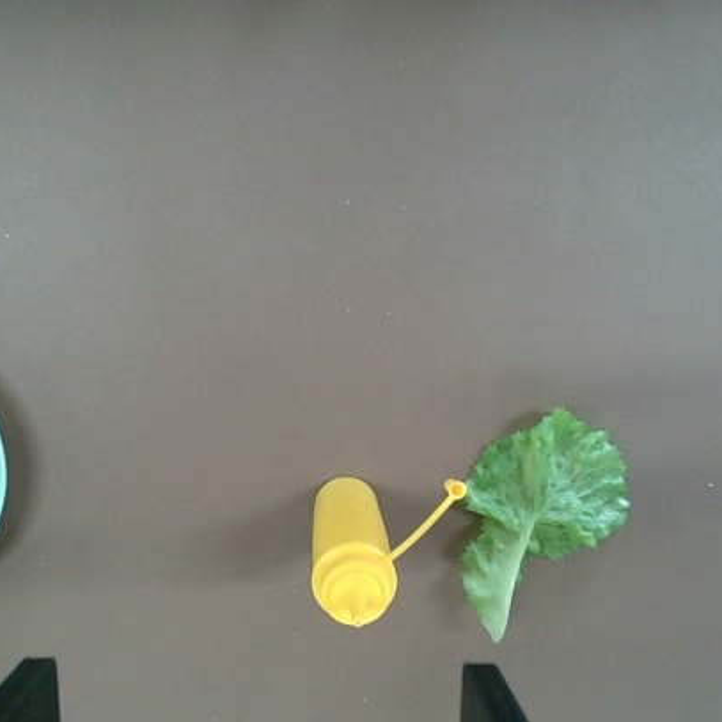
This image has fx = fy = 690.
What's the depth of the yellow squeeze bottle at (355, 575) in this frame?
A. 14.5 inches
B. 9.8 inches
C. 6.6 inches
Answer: A
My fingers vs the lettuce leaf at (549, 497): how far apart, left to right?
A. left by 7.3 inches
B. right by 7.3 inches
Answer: B
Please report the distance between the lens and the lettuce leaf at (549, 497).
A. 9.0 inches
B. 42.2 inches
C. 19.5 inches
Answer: C
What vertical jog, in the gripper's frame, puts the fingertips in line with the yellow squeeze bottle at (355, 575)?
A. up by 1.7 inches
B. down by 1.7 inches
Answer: B
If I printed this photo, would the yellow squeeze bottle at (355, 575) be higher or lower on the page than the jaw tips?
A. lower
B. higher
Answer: B
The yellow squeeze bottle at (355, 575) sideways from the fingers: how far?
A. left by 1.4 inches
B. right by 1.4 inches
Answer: B
